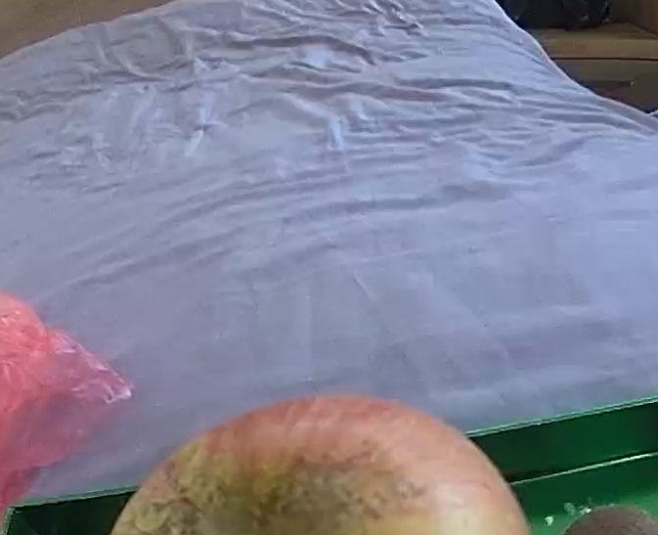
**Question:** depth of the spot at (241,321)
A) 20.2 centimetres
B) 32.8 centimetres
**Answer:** B) 32.8 centimetres

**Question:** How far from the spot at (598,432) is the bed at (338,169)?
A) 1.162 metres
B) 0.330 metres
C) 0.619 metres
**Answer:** B) 0.330 metres

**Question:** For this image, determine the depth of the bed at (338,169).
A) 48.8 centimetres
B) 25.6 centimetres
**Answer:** A) 48.8 centimetres

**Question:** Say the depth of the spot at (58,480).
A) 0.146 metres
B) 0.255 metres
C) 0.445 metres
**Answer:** B) 0.255 metres

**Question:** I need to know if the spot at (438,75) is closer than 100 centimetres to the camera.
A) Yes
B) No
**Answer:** A) Yes

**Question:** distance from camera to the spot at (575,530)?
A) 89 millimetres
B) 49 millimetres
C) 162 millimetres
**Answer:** C) 162 millimetres

